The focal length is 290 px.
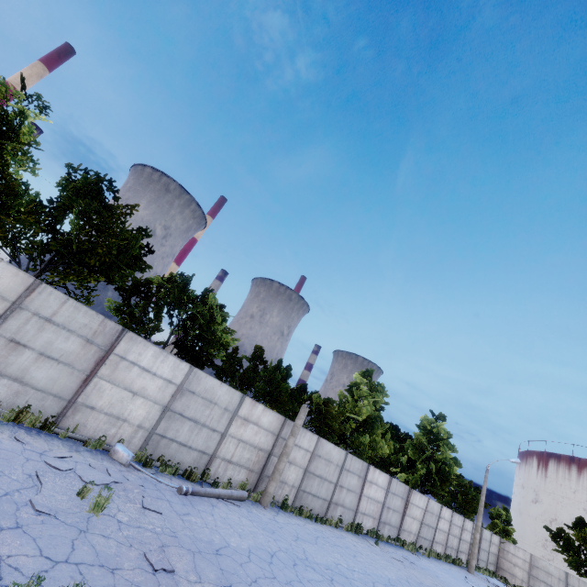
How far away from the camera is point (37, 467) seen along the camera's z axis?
6914mm

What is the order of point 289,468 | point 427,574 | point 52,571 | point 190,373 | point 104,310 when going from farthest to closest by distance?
1. point 104,310
2. point 427,574
3. point 289,468
4. point 190,373
5. point 52,571

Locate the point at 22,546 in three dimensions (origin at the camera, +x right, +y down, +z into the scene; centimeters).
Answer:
(-422, 393, 457)

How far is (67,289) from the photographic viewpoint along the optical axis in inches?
575

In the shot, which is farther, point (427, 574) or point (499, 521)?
point (499, 521)

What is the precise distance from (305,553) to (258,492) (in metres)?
3.61

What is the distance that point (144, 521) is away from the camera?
702 centimetres

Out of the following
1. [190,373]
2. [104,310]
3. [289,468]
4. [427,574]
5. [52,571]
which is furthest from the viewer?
[104,310]

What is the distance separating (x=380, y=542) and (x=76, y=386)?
65.2ft

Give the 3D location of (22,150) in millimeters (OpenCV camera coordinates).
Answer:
(-11557, -6082, 12516)

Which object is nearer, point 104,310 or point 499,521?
point 499,521

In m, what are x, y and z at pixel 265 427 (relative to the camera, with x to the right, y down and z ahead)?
(-1.40, 6.71, 14.65)

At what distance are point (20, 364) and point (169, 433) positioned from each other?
5.56 meters

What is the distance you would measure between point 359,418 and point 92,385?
17800mm

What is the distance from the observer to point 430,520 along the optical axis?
24.2m

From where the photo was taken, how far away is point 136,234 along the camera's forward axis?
51.5ft

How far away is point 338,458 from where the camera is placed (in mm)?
17828

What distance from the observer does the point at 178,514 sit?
827 cm

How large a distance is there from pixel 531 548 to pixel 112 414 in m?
115

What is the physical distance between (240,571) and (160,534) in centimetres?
212

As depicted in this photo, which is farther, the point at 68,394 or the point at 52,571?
the point at 68,394

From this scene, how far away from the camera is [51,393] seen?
9.56 meters

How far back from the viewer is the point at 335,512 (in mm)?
17484
